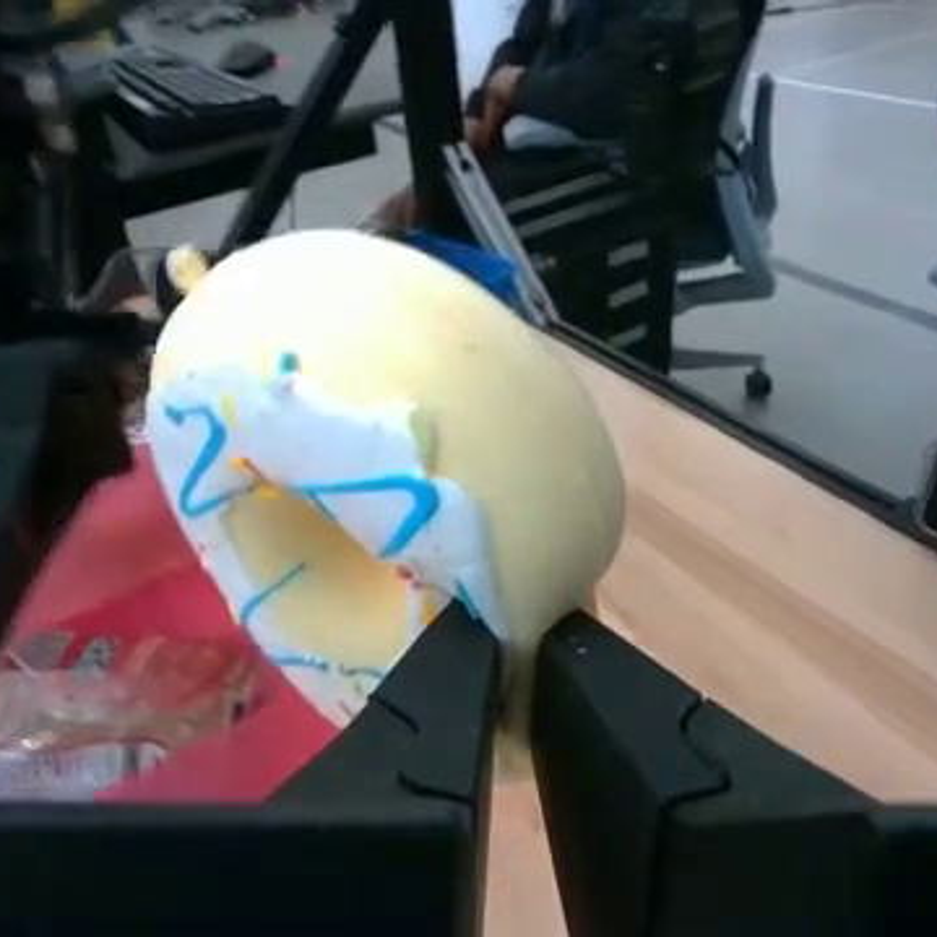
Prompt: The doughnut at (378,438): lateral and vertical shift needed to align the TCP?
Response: Left by 0.6 inches, up by 1.2 inches.

